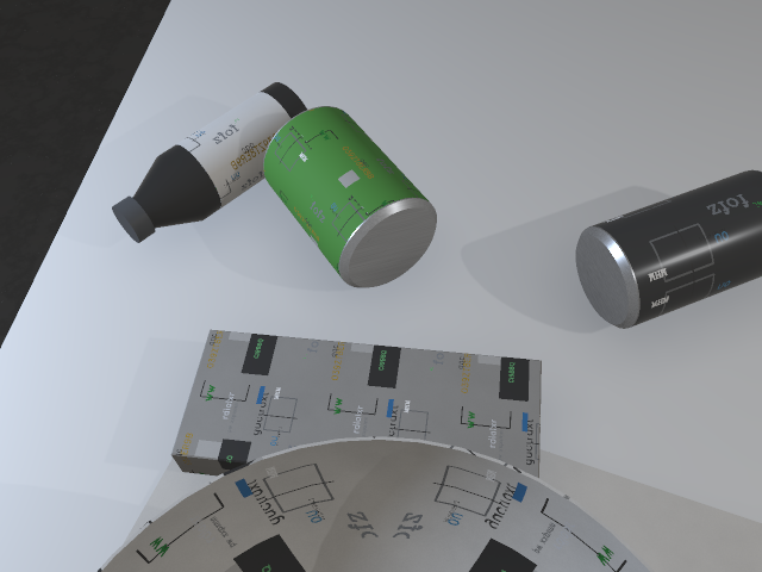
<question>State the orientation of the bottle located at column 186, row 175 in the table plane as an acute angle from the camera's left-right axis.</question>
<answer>44 degrees.</answer>
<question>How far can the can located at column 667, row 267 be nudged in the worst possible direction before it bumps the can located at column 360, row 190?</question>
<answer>9cm.</answer>
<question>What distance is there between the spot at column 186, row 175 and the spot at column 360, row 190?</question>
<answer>13cm.</answer>
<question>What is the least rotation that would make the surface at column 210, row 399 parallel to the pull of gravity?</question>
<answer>90 degrees.</answer>
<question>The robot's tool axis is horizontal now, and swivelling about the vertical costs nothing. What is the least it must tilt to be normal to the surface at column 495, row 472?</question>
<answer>2 degrees.</answer>
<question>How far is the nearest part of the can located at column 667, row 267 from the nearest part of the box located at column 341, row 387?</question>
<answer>6cm.</answer>
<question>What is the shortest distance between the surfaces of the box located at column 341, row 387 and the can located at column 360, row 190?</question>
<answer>4cm.</answer>
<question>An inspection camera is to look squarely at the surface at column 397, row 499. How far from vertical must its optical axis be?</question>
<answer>71 degrees.</answer>
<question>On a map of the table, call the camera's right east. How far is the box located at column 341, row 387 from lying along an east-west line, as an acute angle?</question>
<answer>8 degrees.</answer>
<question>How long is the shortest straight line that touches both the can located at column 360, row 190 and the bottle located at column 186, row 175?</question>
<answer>1cm.</answer>
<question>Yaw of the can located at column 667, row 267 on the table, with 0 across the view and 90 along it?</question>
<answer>22 degrees.</answer>
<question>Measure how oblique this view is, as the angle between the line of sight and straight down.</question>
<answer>35 degrees.</answer>
